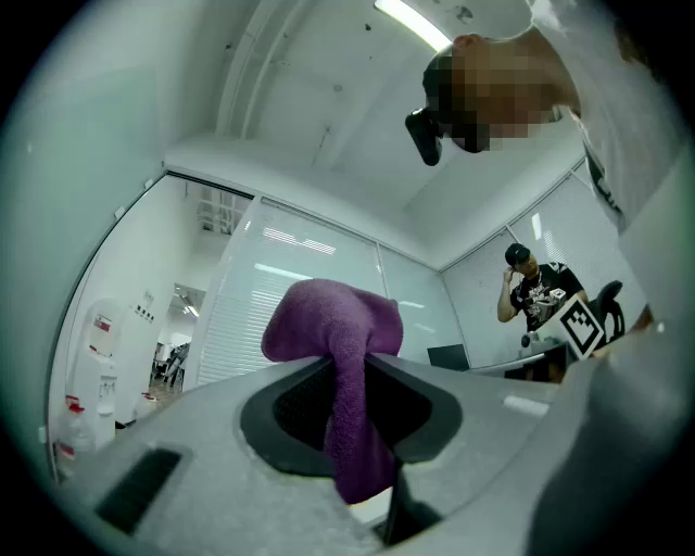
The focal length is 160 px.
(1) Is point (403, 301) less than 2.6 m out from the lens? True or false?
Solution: true
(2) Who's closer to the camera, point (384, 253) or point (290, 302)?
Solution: point (290, 302)
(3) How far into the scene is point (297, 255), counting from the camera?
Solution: approx. 1.18 m
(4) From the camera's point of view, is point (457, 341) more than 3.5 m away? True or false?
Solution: false
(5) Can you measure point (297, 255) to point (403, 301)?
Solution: approx. 1.06 m
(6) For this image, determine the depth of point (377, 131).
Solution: approx. 1.87 m
